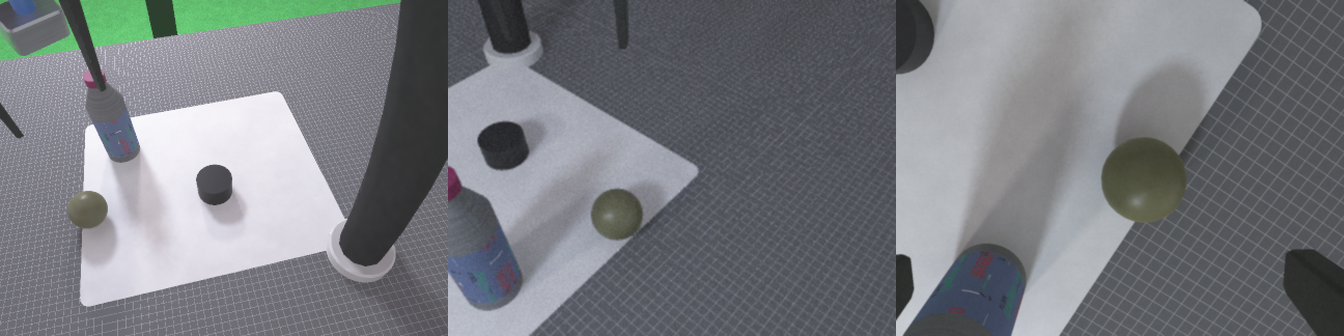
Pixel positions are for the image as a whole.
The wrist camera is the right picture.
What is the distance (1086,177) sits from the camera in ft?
1.11

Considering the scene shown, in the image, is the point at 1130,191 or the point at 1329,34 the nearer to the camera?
the point at 1130,191

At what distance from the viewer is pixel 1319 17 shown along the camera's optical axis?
0.32m

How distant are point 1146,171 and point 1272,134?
0.367 feet

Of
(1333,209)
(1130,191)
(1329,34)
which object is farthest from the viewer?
(1333,209)

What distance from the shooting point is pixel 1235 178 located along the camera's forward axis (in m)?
0.34

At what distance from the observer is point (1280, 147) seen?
0.34m

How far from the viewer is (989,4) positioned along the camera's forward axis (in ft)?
1.01

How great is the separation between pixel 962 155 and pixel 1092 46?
12.2 centimetres

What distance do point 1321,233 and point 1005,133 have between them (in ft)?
0.81

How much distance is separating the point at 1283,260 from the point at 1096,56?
20.8 cm

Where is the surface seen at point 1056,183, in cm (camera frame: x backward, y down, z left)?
(-33.8, 1.1, 4.7)

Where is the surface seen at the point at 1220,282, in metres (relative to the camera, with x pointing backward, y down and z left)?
(-0.363, 0.089, -0.077)

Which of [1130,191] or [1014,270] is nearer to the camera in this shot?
[1130,191]

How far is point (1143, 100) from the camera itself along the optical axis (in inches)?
12.90

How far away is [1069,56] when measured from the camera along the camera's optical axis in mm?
318

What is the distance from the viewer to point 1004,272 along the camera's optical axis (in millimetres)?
315

